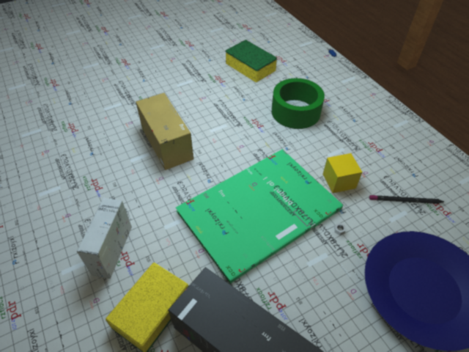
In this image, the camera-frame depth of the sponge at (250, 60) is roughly 867 mm.
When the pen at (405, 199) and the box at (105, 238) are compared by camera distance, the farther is the pen.
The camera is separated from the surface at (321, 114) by 810 mm.
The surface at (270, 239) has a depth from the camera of 607 mm.
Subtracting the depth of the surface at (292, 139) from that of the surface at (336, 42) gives 1364 mm.
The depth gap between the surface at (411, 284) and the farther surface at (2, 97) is 271 mm.
